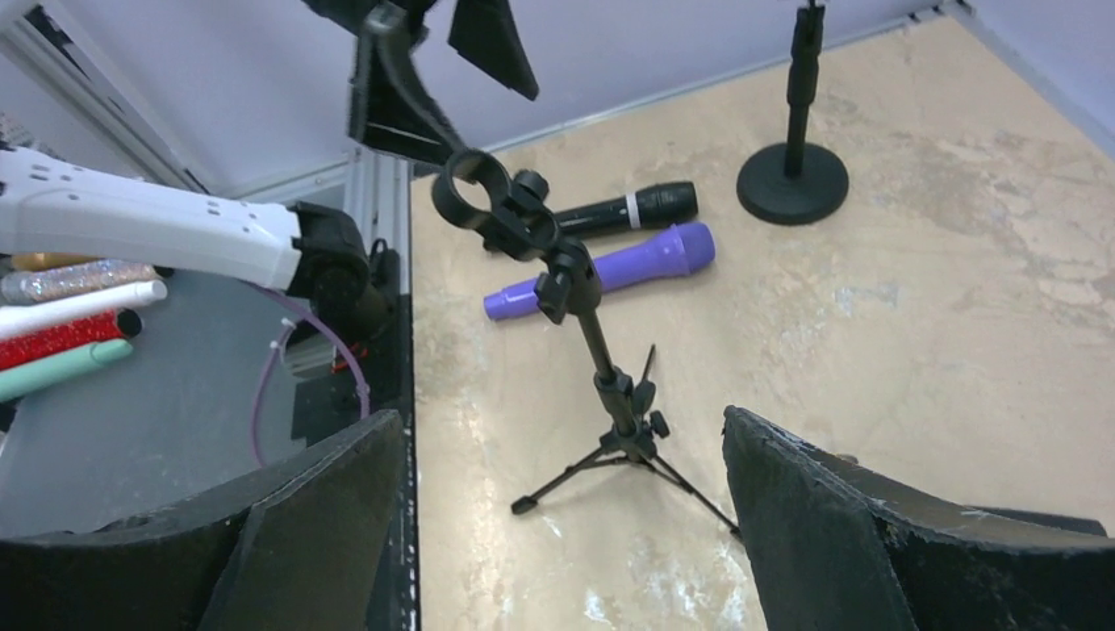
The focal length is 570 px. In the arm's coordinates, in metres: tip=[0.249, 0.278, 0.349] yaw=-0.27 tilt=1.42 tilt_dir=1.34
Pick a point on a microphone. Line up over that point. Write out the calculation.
Microphone: at (679, 253)
Where the gripper would land: (665, 611)
Gap right in the image ≈ 0.045 m
Gap up in the image ≈ 0.298 m
Image right, in the arm's axes = (cos(yaw), sin(yaw)) = (cos(-0.27), sin(-0.27)) = (0.964, -0.267)
Image up, in the arm's axes = (-sin(yaw), cos(yaw)) = (0.267, 0.964)
Move = gap right × image right + gap up × image up = 0.045 × (0.964, -0.267) + 0.298 × (0.267, 0.964) = (0.123, 0.275) m
Goal = tip + move = (0.249, 0.278) + (0.123, 0.275) = (0.372, 0.553) m
Distance to move = √(0.123² + 0.275²) = 0.301 m
Lined up to begin with (within 0.02 m)? 0.301 ≥ 0.02, so no
